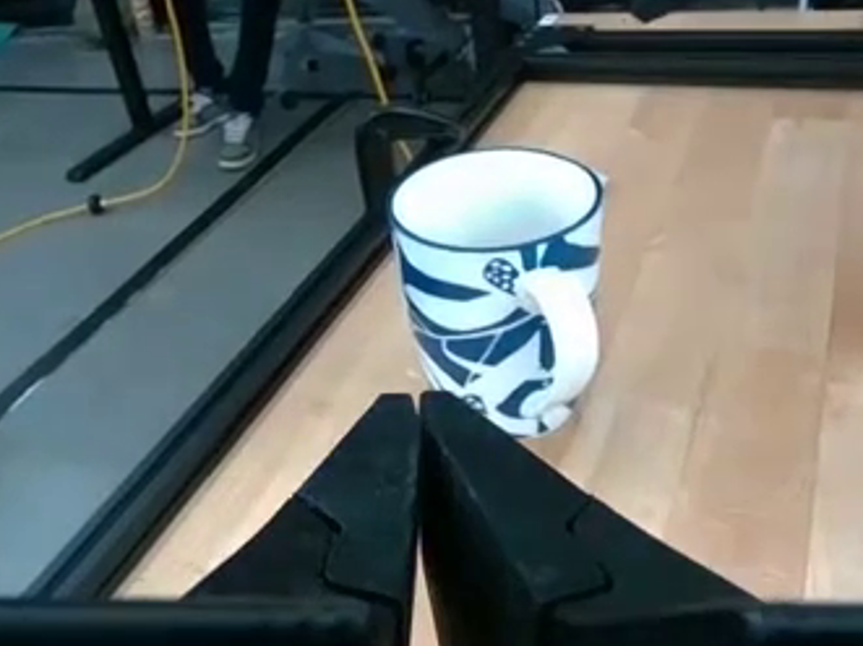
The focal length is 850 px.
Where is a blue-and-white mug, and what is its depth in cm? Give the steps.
Pixel: (499, 212)
Edge pixels: (405, 293), (593, 293)
Size in pixels = 593 − 405 = 188 px
Physical size ≈ 7.4 cm
Distance from the camera = focal length × physical size / size in pixels = 850 × 7.4 / 188 = 33.5 cm
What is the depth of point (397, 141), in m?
0.62
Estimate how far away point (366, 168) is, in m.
0.63
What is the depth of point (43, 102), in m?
3.76
